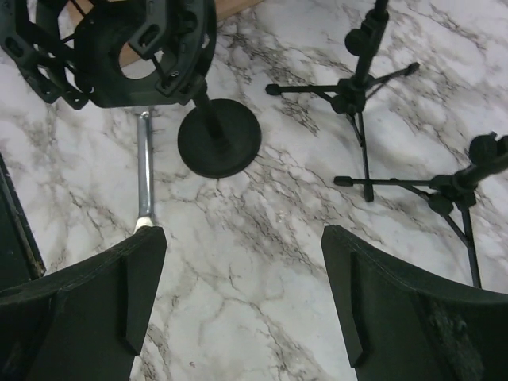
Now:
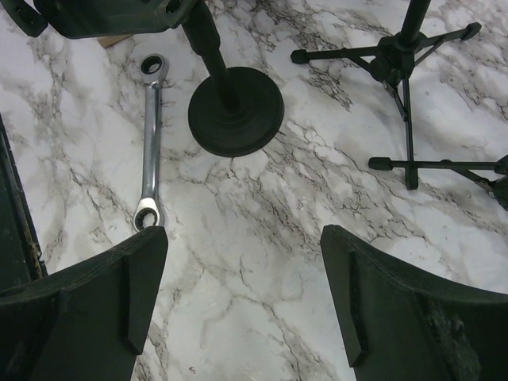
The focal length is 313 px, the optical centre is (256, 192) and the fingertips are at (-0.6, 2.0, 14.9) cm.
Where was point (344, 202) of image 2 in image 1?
[315, 214]
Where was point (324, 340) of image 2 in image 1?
[302, 330]
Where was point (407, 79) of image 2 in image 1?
[361, 112]
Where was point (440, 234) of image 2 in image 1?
[392, 237]
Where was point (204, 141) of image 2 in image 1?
[193, 165]
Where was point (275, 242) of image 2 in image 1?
[259, 250]
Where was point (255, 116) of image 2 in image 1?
[236, 142]
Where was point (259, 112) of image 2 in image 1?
[240, 139]
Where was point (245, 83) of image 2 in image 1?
[227, 114]
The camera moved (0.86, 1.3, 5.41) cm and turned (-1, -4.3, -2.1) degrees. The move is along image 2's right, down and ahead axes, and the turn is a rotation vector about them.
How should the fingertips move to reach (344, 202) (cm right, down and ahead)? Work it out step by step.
Same point in image 1: (315, 214)
Lens distortion: small
Without the rotation = (315, 214) rotated by (1, 4.3, 2.1) degrees = (339, 211)
Disparity in y = 211 - 202 = 9 px, too small to triangulate
Depth by eye ≈ 30.8 cm
Right of the camera = (x - centre x) · depth / focal length = (344 - 256) · 30.8 / 313 = 8.7 cm
Down from the camera = (y - centre y) · depth / focal length = (202 - 192) · 30.8 / 313 = 1.0 cm
From the fingertips = (right, down, depth) - fingertips = (8.7, 1.0, 30.8) - (-0.6, 2.0, 14.9) = (9.3, -1.0, 15.9) cm
Between the fingers? no
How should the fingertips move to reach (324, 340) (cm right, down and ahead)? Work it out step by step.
Same point in image 1: (302, 330)
Lens distortion: small, but there's too little parallax to triangulate reliably
Depth by eye ≈ 27.5 cm
Right of the camera = (x - centre x) · depth / focal length = (324 - 256) · 27.5 / 313 = 6.0 cm
Down from the camera = (y - centre y) · depth / focal length = (340 - 192) · 27.5 / 313 = 13.0 cm
From the fingertips = (right, down, depth) - fingertips = (6.0, 13.0, 27.5) - (-0.6, 2.0, 14.9) = (6.6, 11.0, 12.6) cm
Between the fingers? no
